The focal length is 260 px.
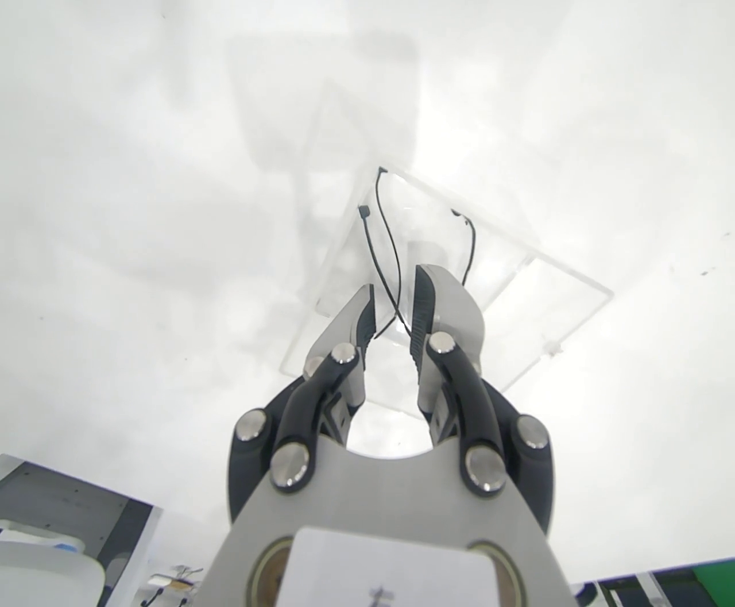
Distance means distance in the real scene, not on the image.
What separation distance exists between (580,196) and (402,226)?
79 millimetres

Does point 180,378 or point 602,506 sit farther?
point 602,506

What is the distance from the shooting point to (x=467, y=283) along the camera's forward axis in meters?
0.13

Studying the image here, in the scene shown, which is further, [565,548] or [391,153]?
[565,548]

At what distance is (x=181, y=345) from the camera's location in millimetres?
155

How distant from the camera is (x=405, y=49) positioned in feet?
0.29

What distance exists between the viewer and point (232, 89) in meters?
0.09

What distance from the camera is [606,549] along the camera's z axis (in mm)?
305

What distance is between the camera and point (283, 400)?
78mm

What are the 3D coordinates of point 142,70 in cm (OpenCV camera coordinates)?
(-8.8, -7.6, 9.1)

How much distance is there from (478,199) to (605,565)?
20.47 inches

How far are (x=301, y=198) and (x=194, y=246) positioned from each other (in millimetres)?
60

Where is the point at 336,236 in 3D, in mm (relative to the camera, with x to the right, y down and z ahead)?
(-25, -22, 121)

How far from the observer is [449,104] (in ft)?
0.32

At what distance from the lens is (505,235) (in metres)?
0.12

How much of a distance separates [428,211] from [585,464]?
25.9 centimetres

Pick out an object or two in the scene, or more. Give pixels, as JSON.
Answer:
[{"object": "clear plate", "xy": [546, 304]}, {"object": "zip tie", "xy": [370, 243]}]

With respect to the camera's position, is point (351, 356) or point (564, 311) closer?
point (351, 356)
